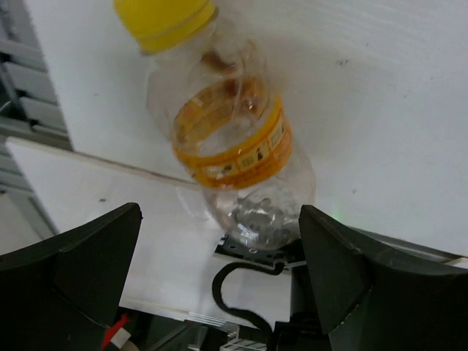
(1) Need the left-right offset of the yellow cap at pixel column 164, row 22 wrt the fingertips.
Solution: left by 1.7 cm
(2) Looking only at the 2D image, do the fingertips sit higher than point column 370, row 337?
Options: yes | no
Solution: yes
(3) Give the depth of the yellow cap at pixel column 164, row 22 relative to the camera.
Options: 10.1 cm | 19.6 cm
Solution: 10.1 cm
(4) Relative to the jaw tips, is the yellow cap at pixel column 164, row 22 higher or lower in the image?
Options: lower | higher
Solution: higher
